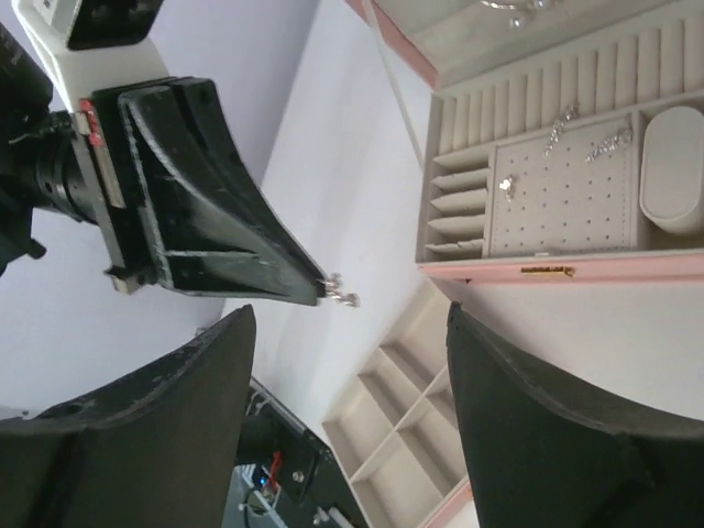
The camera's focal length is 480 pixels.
Operator: The jewelry at (x=617, y=142) vs the pink box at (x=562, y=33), closer to tool tip?
Robot: the jewelry
